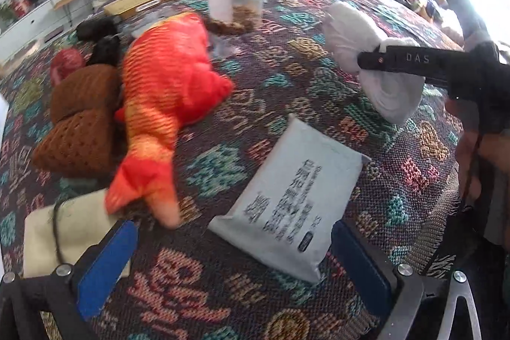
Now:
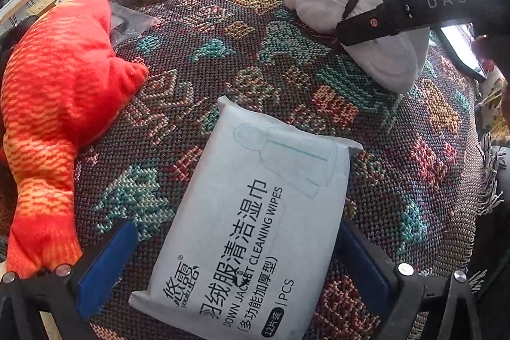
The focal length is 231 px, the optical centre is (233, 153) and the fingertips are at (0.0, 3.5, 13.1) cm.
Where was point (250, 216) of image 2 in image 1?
[302, 177]
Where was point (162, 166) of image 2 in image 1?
[241, 147]
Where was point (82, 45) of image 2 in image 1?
[194, 56]
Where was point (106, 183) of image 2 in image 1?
[198, 152]
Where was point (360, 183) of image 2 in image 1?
[363, 177]
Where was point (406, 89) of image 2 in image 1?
[403, 124]
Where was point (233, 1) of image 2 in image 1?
[292, 46]
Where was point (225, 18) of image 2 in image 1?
[287, 59]
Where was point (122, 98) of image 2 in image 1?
[217, 100]
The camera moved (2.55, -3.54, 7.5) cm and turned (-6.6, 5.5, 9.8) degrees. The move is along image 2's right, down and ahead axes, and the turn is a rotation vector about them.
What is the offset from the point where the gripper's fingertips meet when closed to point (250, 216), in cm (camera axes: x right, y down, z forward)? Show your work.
Match in image 1: (302, 177)
Lens distortion: small
Without the rotation = (302, 177) rotated by (6.6, -5.5, -9.8) degrees = (279, 140)
Disparity in y = 140 - 216 = -76 px
Pixels from centre = 140 - 153 = -13 px
Depth = (focal length · move down - pixels from centre · move ahead) / disparity = (231 · (-3.54) - (-13) · 7.5) / (-76) = (-817.74 - (-97.5)) / (-76) = -720.24 / (-76) = 9.5 cm
Right of the camera = (x - centre x) · depth / focal length = (250 - 233) · 9.5 / 231 = 0.7 cm
Down from the camera = (y - centre y) · depth / focal length = (216 - 153) · 9.5 / 231 = 2.6 cm
Offset = (right, down, depth) - fingertips = (0.7, 2.6, 9.5) - (0.0, 3.5, 13.1) = (0.7, -0.9, -3.6) cm
Between the fingers? maybe
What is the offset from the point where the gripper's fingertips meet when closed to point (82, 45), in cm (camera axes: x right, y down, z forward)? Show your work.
Match in image 1: (194, 56)
Lens distortion: too large to triangulate
Estimated depth ≈ 11.5 cm
Right of the camera ≈ -9.9 cm
Down from the camera ≈ -7.1 cm
Offset = (right, down, depth) - fingertips = (-9.9, -7.1, 11.5) - (0.0, 3.5, 13.1) = (-9.9, -10.6, -1.6) cm
Between the fingers? no
